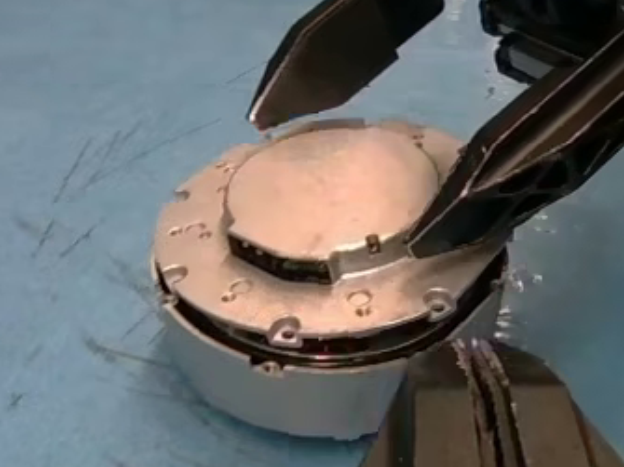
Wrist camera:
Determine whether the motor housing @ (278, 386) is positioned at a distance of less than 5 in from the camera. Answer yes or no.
no
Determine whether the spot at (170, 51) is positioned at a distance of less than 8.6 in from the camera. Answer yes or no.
no
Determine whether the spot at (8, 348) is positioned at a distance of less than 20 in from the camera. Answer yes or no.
yes
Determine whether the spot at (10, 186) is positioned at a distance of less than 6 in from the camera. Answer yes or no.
no
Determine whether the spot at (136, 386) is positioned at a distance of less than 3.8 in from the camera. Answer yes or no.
no
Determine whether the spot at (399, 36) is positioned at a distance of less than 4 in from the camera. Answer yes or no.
no
